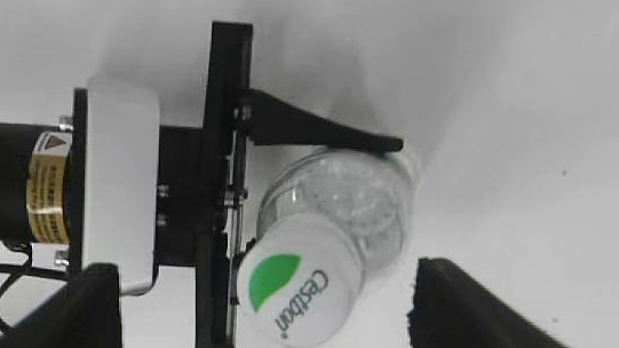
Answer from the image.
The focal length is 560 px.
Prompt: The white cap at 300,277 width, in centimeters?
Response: 3.1 cm

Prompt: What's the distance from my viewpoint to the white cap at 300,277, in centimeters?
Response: 14.8 cm

